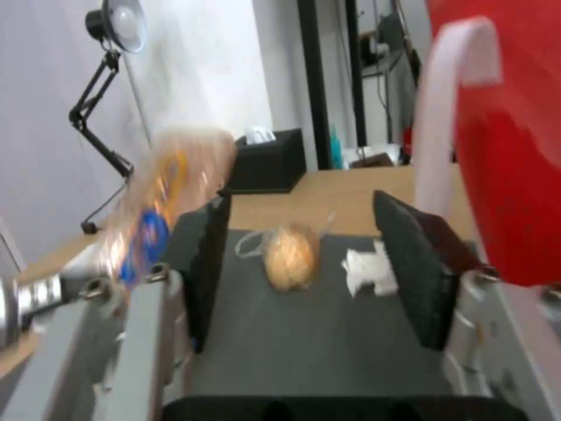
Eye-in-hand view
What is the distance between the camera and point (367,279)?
0.391 m
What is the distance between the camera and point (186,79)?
0.913 m
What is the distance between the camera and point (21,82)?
1.086 m
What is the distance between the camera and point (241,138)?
0.868 m
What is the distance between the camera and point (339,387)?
0.303 m
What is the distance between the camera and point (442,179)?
0.171 m
